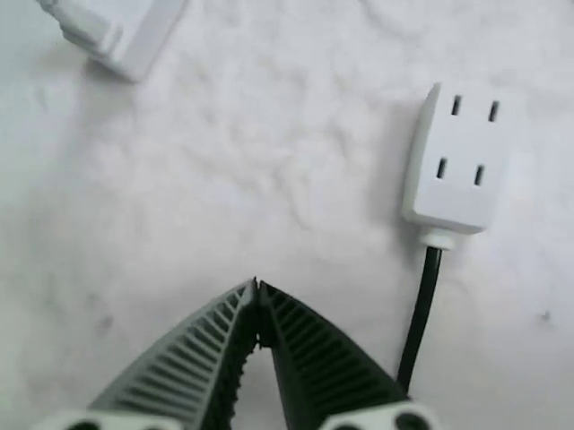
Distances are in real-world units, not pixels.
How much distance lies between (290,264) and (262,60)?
7.2 cm

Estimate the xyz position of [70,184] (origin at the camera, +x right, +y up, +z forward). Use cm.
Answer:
(-8.0, 1.0, 15.7)

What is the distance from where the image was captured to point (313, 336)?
0.333 feet

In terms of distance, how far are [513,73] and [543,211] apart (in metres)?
0.04

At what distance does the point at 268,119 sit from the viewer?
0.470 ft

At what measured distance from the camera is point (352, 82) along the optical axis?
13.7 centimetres

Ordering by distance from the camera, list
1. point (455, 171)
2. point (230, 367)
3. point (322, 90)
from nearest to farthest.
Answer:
1. point (230, 367)
2. point (455, 171)
3. point (322, 90)

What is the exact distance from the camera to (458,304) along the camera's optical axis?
5.30 inches

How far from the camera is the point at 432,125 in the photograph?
0.12m

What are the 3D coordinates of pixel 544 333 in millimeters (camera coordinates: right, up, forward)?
(86, -40, 132)

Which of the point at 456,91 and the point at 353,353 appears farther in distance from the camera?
the point at 456,91

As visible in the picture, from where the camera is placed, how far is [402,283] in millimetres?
136

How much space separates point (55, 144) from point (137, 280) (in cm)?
6.2

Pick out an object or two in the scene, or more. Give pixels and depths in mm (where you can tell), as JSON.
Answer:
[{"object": "short black cord", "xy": [422, 304]}, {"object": "outlet socket", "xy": [453, 161], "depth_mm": 119}]

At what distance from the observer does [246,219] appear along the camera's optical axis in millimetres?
145

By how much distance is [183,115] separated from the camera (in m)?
0.15

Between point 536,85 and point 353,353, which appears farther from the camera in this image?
point 536,85

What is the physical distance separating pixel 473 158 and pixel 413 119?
0.03 meters
